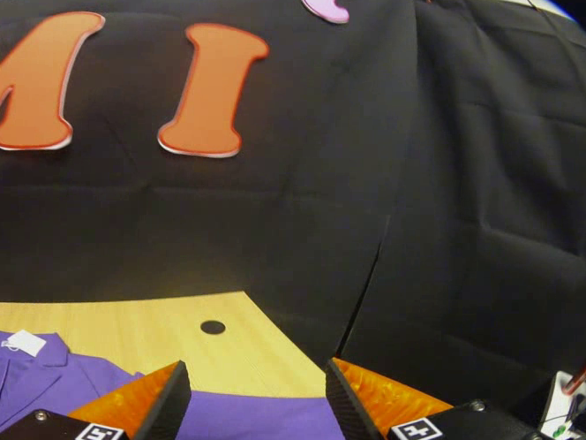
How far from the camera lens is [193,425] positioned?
0.264m

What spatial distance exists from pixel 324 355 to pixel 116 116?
3.201 feet

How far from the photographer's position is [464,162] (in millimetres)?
648

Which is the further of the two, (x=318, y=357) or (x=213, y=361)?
(x=318, y=357)

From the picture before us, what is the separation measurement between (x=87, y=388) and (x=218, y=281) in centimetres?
42.9

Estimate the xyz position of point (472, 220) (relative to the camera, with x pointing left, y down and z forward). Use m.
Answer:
(-0.481, -0.011, 0.649)

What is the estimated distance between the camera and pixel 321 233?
0.721m

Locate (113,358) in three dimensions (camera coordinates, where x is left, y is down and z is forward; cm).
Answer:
(30.0, 26.5, 35.8)

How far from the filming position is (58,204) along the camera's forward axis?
1.246 ft

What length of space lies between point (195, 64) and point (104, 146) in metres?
0.225

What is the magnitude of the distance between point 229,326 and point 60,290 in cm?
39.8

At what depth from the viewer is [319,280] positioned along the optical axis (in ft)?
2.526

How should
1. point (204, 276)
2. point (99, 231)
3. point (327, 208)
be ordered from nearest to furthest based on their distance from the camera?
point (99, 231), point (204, 276), point (327, 208)

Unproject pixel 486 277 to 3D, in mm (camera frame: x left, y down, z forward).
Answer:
(-530, 157, 622)

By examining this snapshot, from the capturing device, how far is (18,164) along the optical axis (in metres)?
0.300

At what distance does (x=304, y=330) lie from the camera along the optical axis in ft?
2.673

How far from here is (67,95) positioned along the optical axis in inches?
12.13

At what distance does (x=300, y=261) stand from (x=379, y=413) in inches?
25.50

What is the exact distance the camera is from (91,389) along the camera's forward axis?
0.262 m

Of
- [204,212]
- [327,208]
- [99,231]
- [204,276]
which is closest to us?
[99,231]

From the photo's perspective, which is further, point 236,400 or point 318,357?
point 318,357

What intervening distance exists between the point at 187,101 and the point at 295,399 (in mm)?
588

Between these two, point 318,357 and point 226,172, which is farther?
point 318,357
